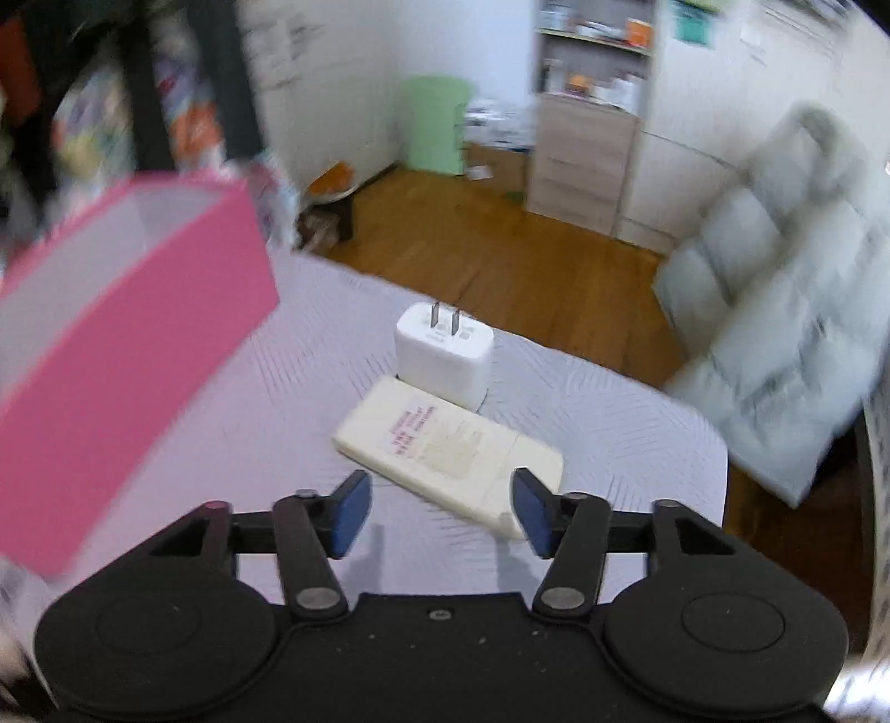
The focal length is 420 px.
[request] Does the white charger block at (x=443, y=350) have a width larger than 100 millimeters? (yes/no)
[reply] No
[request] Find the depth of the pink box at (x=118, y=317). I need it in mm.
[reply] 180
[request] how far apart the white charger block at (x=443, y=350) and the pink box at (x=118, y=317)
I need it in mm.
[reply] 187
